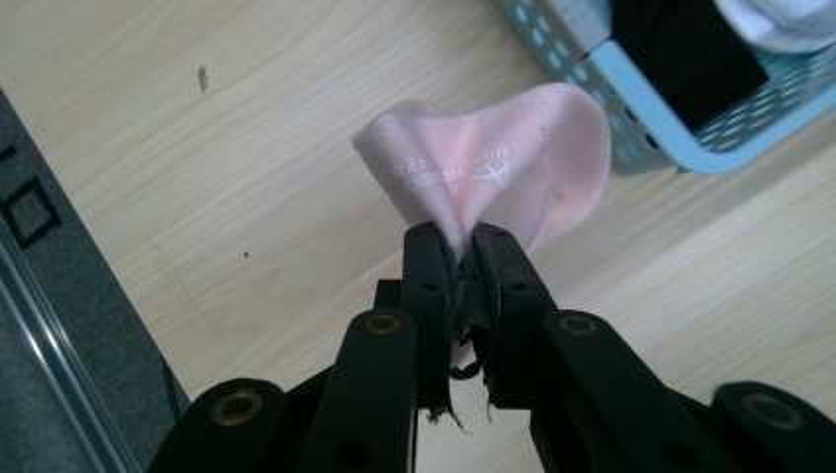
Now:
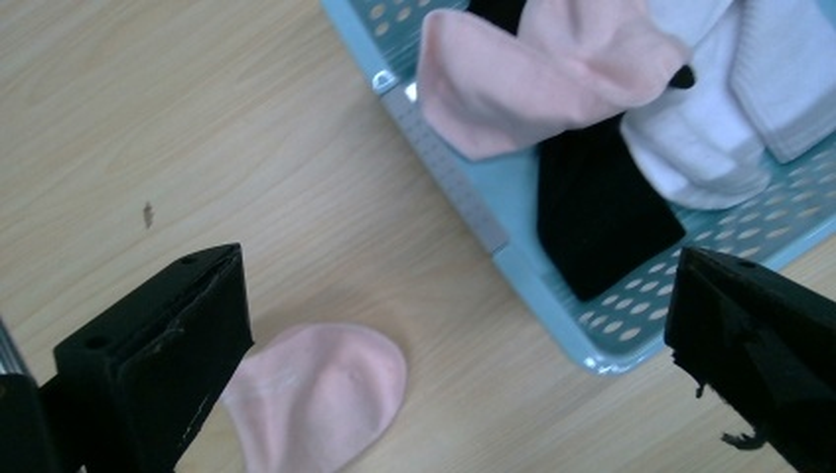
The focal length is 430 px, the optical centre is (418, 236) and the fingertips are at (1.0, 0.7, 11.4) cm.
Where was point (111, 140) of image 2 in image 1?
[161, 2]
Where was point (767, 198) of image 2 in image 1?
out of view
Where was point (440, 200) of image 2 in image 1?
[508, 53]
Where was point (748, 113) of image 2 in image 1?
out of view
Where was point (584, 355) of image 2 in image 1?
[693, 157]
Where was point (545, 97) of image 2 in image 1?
out of view
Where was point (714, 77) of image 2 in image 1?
out of view
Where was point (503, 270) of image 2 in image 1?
[602, 69]
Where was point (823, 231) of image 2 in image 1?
out of view
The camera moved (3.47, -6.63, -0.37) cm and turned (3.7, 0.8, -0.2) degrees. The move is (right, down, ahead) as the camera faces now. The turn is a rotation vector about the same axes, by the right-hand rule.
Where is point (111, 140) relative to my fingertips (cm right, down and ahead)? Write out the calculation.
In image 1: (161, 2)
Lens distortion: small
Corrected for the turn = (161, 2) rotated by (-3.7, -0.8, 0.2) degrees = (162, 34)
Disparity in y = 34 - 140 = -106 px
Pixels from centre = 34 - 236 = -202 px
Depth = (focal length · move down - pixels from centre · move ahead) / disparity = (430 · (-6.63) - (-202) · (-0.37)) / (-106) = (-2850.9 - 74.74) / (-106) = -2925.64 / (-106) = 27.6 cm
Right of the camera ≈ -20.0 cm
Down from the camera ≈ -6.2 cm
Offset = (right, down, depth) - fingertips = (-20.0, -6.2, 27.6) - (1.0, 0.7, 11.4) = (-21.0, -6.9, 16.2) cm
Would closing now pinch that exact spot? no
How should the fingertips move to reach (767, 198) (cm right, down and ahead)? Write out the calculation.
In image 1: out of view, so can't triangulate
Depth ≈ 21.7 cm
Right of the camera ≈ 17.9 cm
Down from the camera ≈ -2.0 cm
Offset = (right, down, depth) - fingertips = (17.9, -2.0, 21.7) - (1.0, 0.7, 11.4) = (16.9, -2.7, 10.3) cm
Would closing now pinch that exact spot? no
